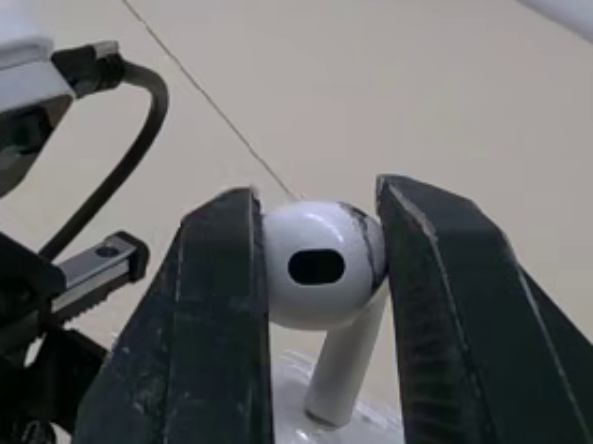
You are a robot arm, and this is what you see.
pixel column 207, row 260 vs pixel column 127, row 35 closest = pixel column 207, row 260
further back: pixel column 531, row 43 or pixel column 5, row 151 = pixel column 531, row 43
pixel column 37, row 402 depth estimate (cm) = 19.7
